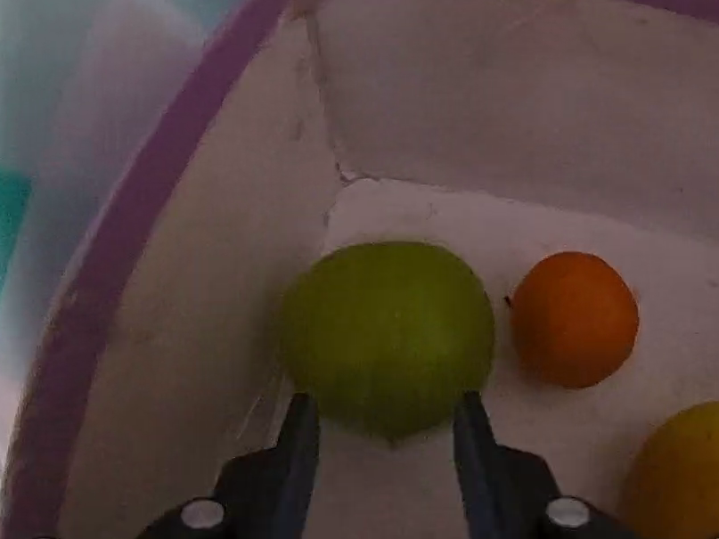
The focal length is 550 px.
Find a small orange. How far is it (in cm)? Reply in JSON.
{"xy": [572, 311], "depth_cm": 16.8}
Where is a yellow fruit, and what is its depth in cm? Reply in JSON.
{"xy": [715, 471], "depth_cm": 13.4}
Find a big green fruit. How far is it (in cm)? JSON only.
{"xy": [389, 327], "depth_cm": 14.3}
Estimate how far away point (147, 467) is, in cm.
12.3
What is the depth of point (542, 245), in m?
0.22
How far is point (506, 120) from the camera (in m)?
0.18
